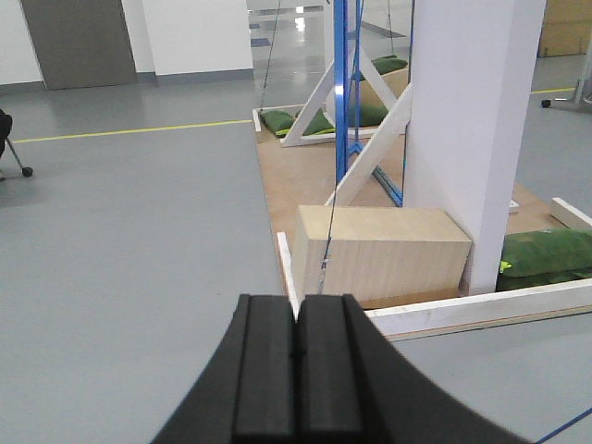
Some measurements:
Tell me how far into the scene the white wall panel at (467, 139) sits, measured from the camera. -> Approx. 1.33 m.
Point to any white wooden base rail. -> (481, 310)
